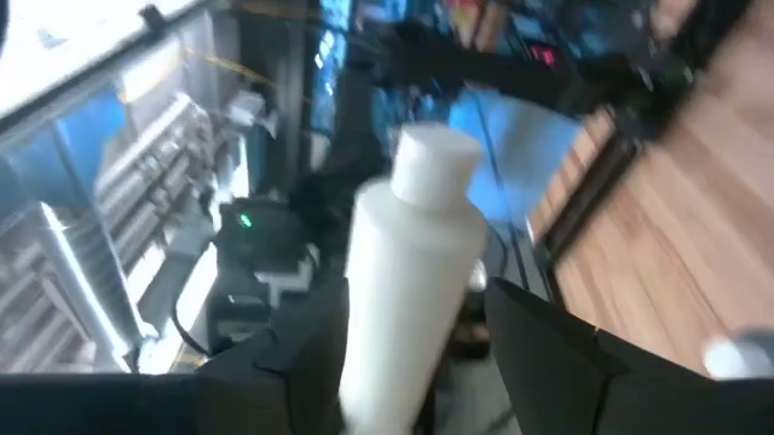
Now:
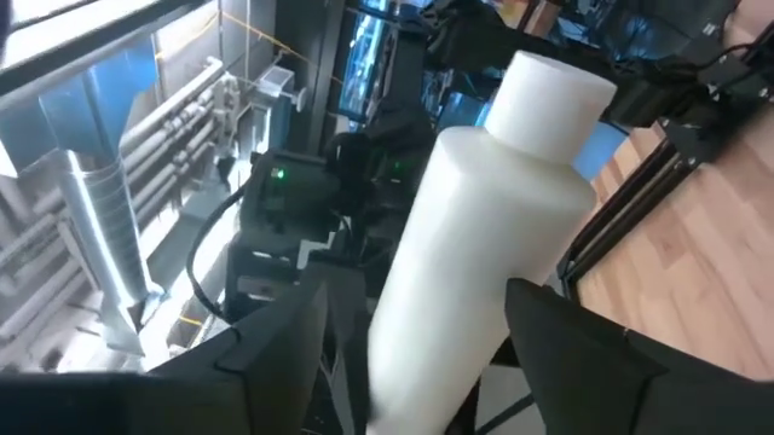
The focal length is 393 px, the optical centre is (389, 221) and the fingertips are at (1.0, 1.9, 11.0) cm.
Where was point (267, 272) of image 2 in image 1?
[243, 315]
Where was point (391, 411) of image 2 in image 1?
[360, 423]
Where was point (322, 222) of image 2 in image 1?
[291, 258]
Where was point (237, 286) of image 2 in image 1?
[218, 331]
